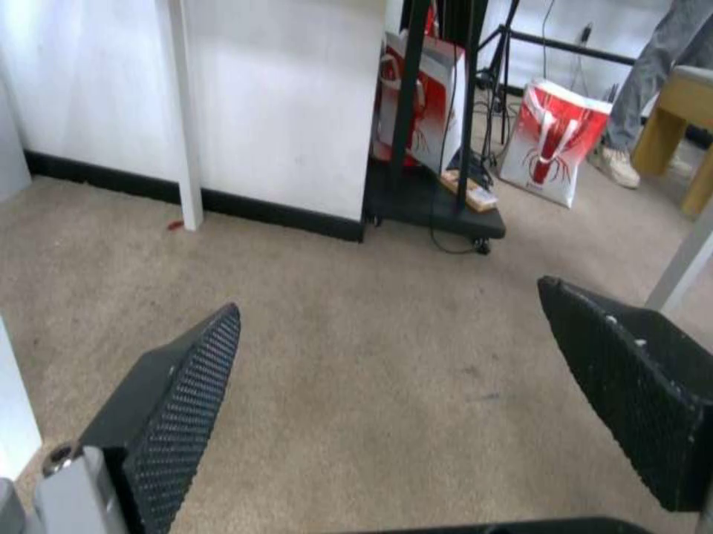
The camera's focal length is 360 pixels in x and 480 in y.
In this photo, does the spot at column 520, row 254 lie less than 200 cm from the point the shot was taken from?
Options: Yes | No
Yes
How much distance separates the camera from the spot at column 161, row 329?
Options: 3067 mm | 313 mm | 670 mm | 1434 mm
670 mm
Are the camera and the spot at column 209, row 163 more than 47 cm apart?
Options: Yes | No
Yes
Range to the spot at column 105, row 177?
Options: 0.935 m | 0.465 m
0.935 m
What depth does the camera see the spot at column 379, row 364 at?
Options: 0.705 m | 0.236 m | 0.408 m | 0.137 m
0.705 m
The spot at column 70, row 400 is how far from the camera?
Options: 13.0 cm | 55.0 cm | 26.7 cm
55.0 cm
